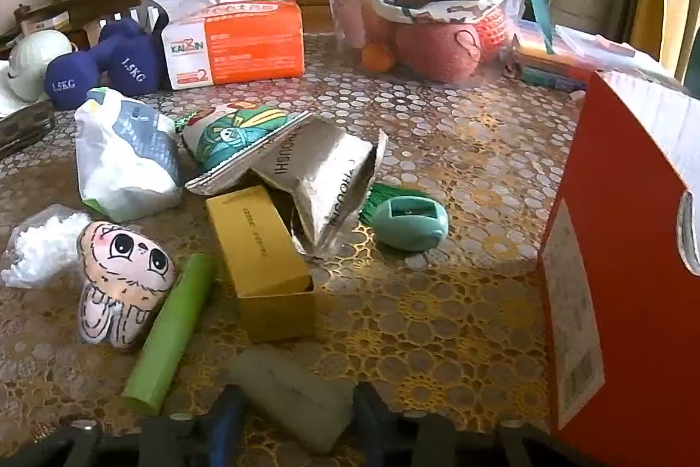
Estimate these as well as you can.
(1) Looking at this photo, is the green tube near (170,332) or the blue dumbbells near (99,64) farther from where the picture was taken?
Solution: blue dumbbells
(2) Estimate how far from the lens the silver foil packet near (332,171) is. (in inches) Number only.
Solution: 8.3
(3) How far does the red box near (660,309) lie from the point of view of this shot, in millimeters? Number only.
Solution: 90
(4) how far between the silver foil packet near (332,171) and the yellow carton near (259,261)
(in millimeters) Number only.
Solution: 63
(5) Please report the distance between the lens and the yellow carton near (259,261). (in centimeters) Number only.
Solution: 18.3
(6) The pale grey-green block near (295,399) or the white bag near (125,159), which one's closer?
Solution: pale grey-green block
